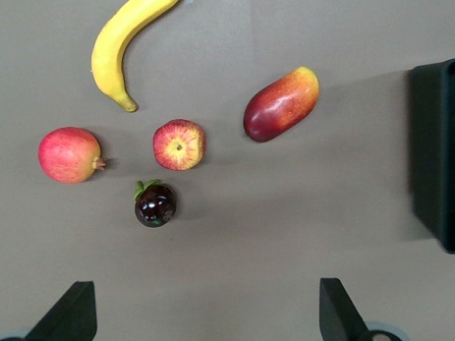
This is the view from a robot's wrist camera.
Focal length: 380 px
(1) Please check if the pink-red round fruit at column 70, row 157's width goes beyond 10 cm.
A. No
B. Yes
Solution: A
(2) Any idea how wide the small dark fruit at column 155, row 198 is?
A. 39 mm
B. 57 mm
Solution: B
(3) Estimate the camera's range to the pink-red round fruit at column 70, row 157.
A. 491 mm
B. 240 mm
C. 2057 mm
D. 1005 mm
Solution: A
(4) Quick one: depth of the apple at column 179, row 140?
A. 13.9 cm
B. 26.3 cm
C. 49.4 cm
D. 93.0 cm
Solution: C
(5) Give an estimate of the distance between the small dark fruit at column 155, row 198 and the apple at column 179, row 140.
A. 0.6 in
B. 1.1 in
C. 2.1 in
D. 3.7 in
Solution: D
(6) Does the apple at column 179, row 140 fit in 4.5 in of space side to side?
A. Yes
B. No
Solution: A
